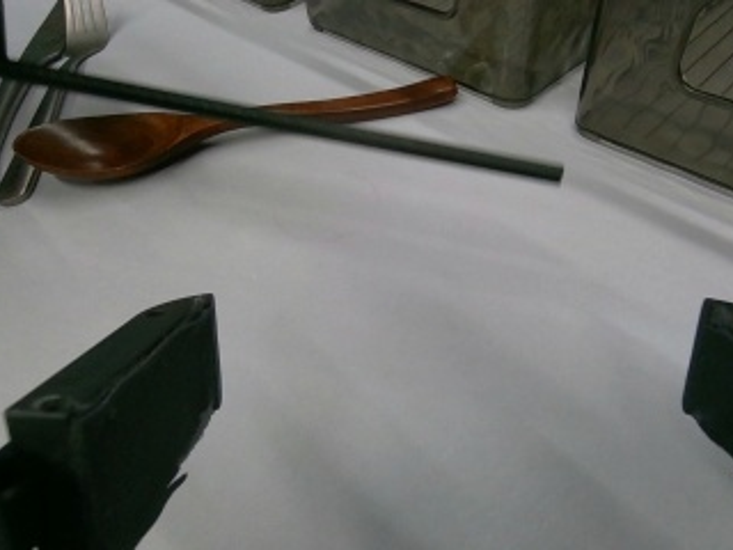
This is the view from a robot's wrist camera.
Distance of point column 564, row 308 from the lens?

about 14.2 cm

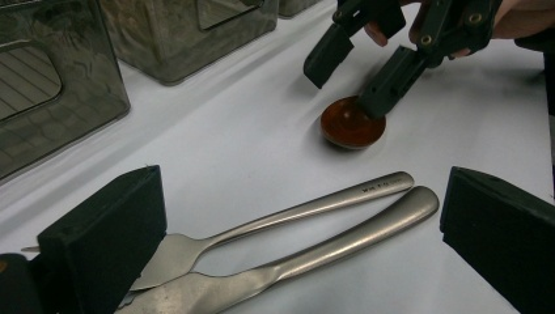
Distance of point column 104, row 92 from the lens?

about 17.1 cm

